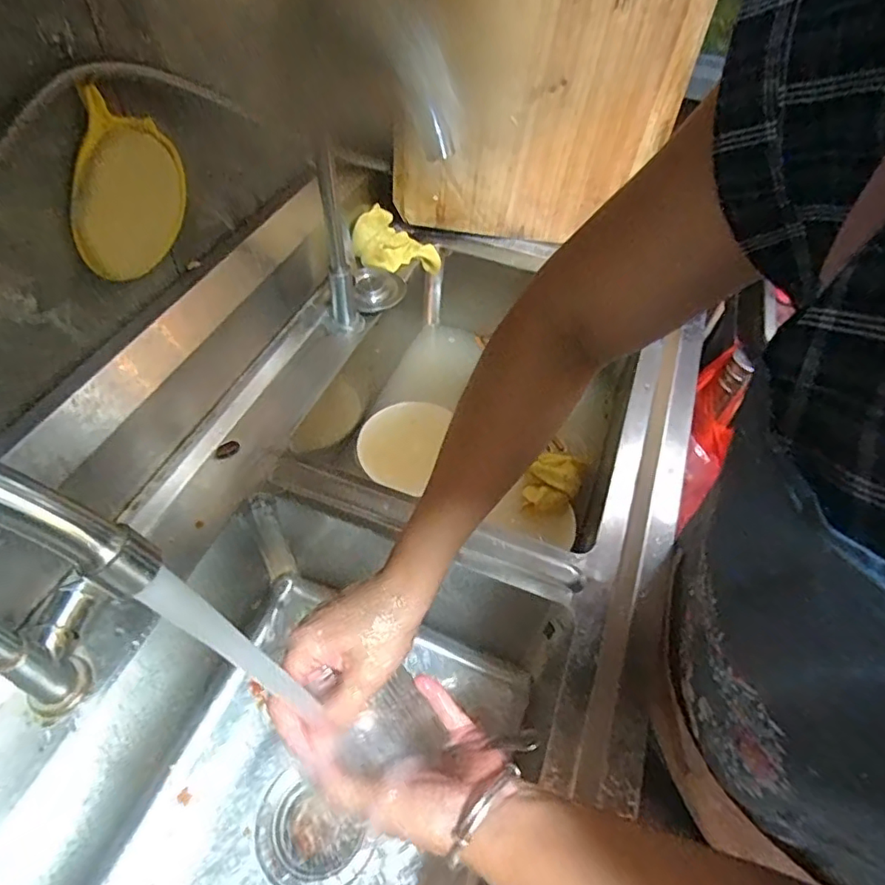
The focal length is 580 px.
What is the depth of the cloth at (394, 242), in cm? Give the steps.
Edges: (358, 216), (434, 274)
True size ~ 12.5 cm
Apparent size = sqrt((434 - 358)**2 + (274 - 216)**2) = 96 px
Depth = focal length * true size / apparent size = 580 * 12.5 / 96 = 75.5 cm
